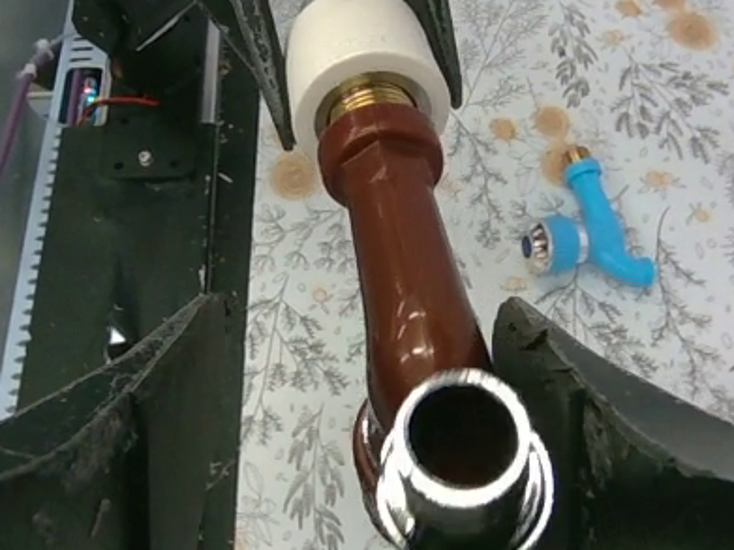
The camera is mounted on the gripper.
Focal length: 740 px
Prompt: Need to know if the blue faucet at (x=592, y=226) is further from the camera than the spot at (x=263, y=25). (Y/N)
Response: Y

Prompt: What's the distance to the spot at (x=376, y=284) from the camera position? Tell me briefly.
Response: 13.0 centimetres or so.

Prompt: depth of the spot at (x=214, y=166)
Tell me briefly.
Response: It's about 54.7 centimetres away.

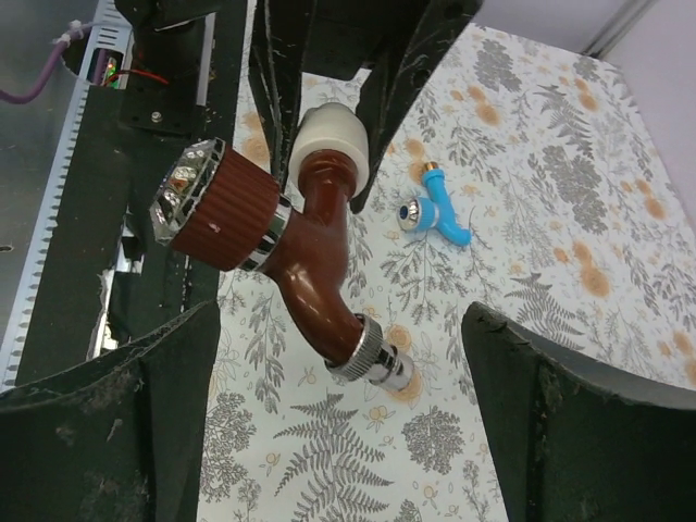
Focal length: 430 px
Prompt: Need to know if the ribbed knob at (x=223, y=208) is further from the camera than the blue faucet at (x=435, y=212). (Y/N)
Response: N

Prompt: What's the distance to the spot at (x=468, y=46) from the camera position? Tell me briefly.
Response: 68.9 centimetres or so.

Prompt: depth of the spot at (x=434, y=300)
Tell me briefly.
Response: It's about 46.0 centimetres away.

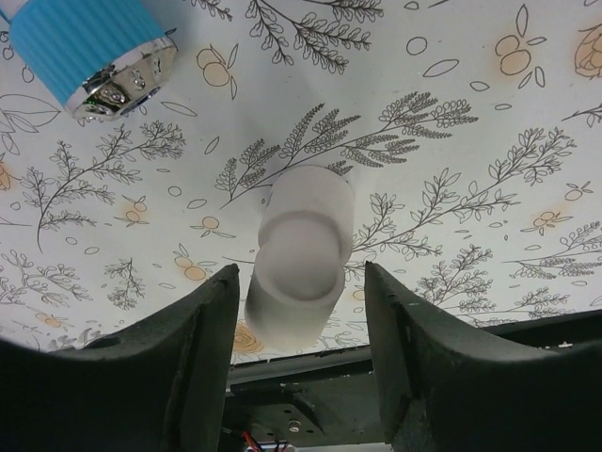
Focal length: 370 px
Prompt: Need to know if the spot at (x=467, y=247) is further from the camera than the small white plastic pipe fitting at (x=301, y=249). (Y/N)
Response: Y

Prompt: What's the distance to the spot at (x=224, y=244) from the camera position? Tell me briefly.
Response: 18.9 centimetres or so.

Prompt: depth of the spot at (x=500, y=169)
Tell me briefly.
Response: It's about 14.4 centimetres away.

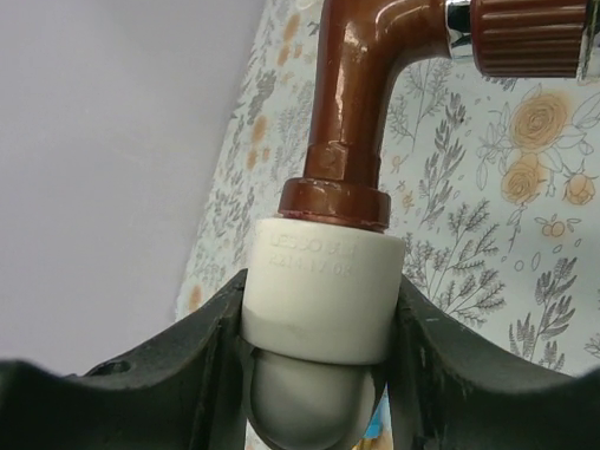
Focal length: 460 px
Prompt: Need to know if the spot at (x=340, y=51) is further from the camera than the spot at (x=444, y=259). (Y/N)
Response: N

Prompt: What's the distance to the faucet at (x=358, y=89) from the camera position? Tell me briefly.
Response: 10.7 centimetres or so.

Prompt: depth of the spot at (x=319, y=382)
Tell me briefly.
Response: It's about 10.0 centimetres away.

